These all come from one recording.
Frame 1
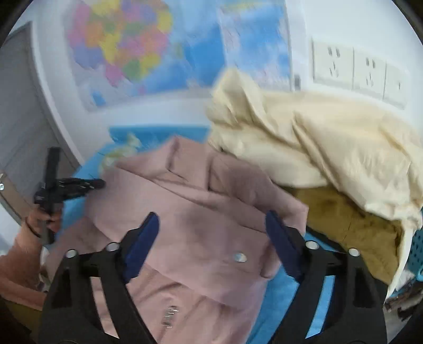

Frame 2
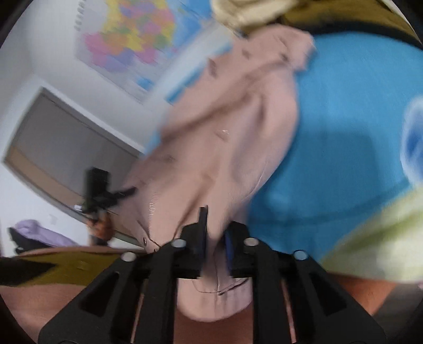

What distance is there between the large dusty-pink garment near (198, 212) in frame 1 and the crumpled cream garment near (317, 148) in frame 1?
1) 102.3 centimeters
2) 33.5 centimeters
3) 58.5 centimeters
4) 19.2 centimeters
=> 4
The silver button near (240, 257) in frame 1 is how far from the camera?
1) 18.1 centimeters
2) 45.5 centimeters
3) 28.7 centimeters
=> 1
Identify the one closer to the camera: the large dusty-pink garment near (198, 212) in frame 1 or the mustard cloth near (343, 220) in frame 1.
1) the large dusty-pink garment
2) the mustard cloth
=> 2
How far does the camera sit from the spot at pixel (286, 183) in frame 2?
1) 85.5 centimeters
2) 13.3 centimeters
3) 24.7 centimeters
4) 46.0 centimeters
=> 2
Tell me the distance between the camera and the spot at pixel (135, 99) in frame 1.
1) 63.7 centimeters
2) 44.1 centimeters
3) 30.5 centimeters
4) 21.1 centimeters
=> 2
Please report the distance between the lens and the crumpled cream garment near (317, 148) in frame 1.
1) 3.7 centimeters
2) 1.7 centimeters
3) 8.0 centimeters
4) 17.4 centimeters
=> 4
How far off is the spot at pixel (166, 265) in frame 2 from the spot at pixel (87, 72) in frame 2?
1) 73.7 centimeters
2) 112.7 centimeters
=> 2
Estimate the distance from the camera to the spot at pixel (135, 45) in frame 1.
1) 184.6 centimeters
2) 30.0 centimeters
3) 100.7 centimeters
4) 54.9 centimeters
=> 2
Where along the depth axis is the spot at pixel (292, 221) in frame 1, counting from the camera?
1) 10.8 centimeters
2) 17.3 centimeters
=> 2
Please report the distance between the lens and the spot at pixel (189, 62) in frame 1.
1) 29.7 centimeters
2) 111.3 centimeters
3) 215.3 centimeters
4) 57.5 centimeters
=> 1
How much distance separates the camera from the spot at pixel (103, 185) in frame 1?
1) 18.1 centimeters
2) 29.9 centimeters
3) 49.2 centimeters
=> 2
